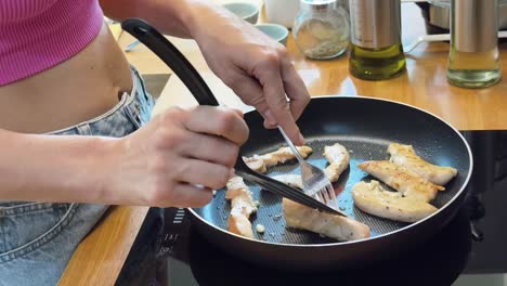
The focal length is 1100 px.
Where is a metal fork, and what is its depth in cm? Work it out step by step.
Pixel: (313, 178)
Edges: (278, 126), (336, 209)
Span in the image = sqrt((336 - 278)^2 + (209 - 126)^2) = 101 px
Actual span: about 9.5 cm
Distance = focal length * actual span / span in the image = 1100 * 9.5 / 101 = 103.5 cm
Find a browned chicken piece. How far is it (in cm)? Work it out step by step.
Pixel: (402, 180)
Edges: (362, 163), (436, 195)
Span in the image = sqrt((436 - 362)^2 + (195 - 163)^2) = 81 px
Actual span: about 7.5 cm
Distance = focal length * actual span / span in the image = 1100 * 7.5 / 81 = 101.9 cm
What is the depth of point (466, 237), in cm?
97.1
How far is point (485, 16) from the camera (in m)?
1.137
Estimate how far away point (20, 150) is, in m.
0.885
